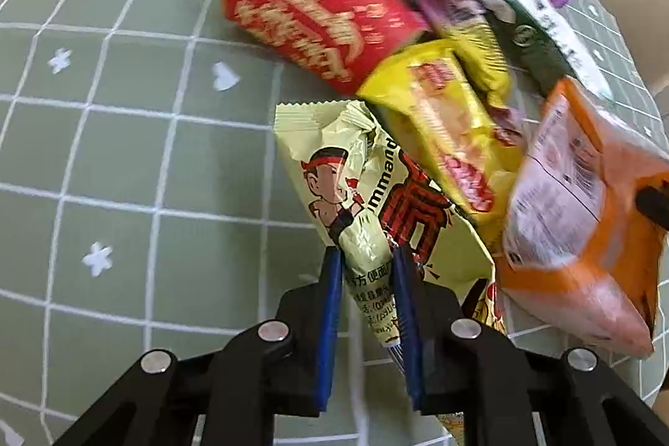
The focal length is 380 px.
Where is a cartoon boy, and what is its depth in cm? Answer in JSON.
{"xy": [327, 182], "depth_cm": 12.4}
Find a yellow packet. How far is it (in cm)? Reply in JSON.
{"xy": [449, 138], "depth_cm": 18.7}
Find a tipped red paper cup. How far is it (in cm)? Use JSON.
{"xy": [313, 2], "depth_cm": 16.3}
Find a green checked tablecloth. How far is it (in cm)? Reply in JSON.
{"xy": [89, 144], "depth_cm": 14.8}
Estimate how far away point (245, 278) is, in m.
0.154
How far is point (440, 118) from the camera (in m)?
0.188
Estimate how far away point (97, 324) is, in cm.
12.1
